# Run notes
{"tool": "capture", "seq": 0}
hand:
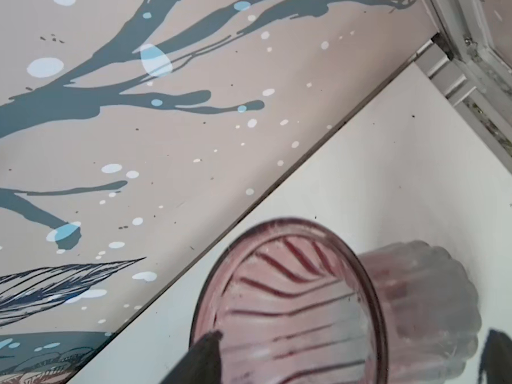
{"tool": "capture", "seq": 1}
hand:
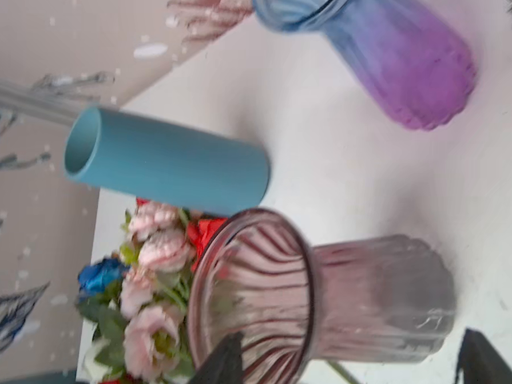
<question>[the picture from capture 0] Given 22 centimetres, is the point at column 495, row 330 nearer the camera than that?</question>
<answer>no</answer>
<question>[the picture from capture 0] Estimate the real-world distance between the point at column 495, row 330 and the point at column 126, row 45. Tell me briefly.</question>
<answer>34.4 centimetres</answer>
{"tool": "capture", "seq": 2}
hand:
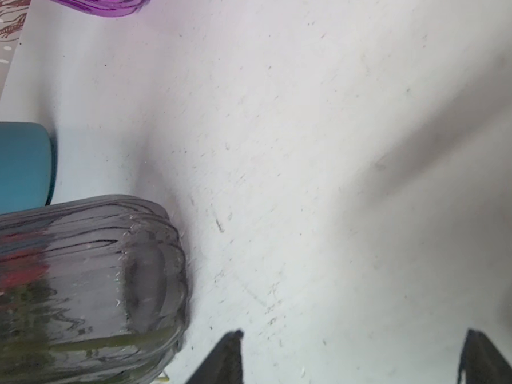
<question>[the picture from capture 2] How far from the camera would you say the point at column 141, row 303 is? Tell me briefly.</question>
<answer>Approximately 22.3 centimetres.</answer>
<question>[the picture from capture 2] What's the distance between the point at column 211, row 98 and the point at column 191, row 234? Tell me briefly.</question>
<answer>Roughly 7.2 centimetres in a straight line.</answer>
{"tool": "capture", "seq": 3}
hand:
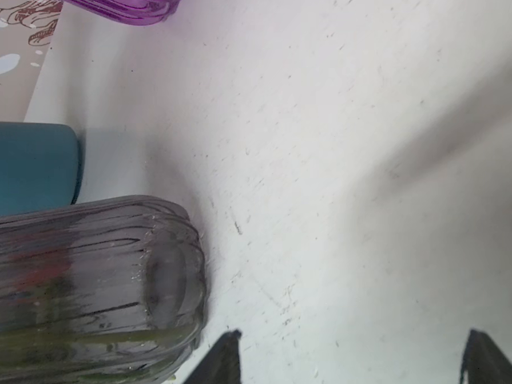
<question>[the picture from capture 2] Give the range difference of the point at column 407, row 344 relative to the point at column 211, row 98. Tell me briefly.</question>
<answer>About -9.4 centimetres.</answer>
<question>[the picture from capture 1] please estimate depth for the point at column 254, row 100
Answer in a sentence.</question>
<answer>I'd estimate 59.8 centimetres.</answer>
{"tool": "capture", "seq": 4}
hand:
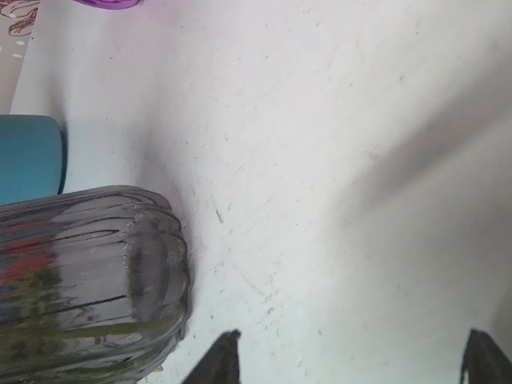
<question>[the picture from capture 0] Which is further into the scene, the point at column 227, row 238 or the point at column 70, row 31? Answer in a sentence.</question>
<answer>The point at column 227, row 238 is farther.</answer>
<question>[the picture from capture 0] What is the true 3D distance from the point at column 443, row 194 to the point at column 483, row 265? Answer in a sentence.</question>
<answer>They're about 6.7 centimetres apart.</answer>
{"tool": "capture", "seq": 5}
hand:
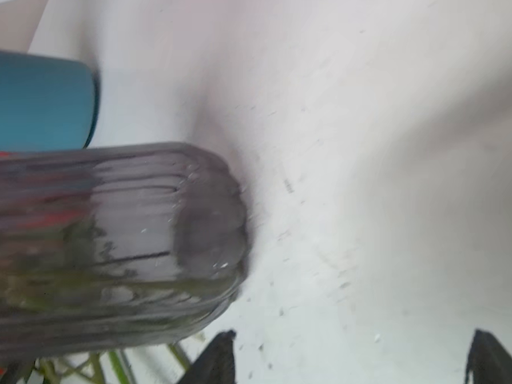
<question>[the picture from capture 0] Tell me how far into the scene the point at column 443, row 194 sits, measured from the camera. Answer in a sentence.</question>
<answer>It's about 33.2 centimetres away.</answer>
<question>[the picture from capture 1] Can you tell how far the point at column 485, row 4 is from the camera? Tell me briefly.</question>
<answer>Somewhere near 34.7 centimetres.</answer>
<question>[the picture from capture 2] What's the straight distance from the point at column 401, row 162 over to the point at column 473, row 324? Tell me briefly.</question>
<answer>Estimated: 4.9 centimetres.</answer>
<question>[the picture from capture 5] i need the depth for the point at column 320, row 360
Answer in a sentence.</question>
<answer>I'd estimate 18.2 centimetres.</answer>
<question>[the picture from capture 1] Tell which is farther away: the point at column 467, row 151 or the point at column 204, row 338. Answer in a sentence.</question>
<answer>The point at column 467, row 151 is more distant.</answer>
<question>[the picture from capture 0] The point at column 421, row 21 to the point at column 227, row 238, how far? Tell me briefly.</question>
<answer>Approximately 32.1 centimetres.</answer>
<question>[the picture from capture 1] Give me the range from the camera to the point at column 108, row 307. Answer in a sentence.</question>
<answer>It's about 63.2 centimetres away.</answer>
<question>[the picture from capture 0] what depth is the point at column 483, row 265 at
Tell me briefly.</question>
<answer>About 30.2 centimetres.</answer>
